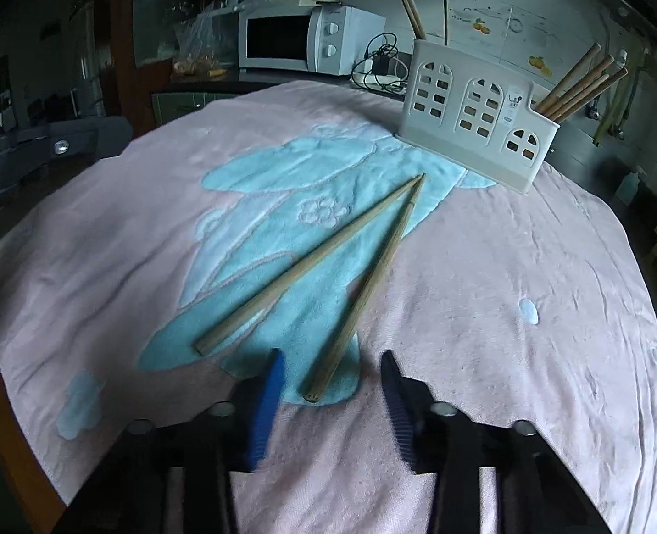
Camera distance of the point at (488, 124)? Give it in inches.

10.2 in

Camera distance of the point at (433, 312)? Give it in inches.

6.2 in

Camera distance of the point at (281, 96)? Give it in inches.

17.9 in

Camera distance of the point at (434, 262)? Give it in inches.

7.3 in

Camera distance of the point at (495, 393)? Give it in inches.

4.8 in

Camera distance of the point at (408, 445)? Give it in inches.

2.8 in

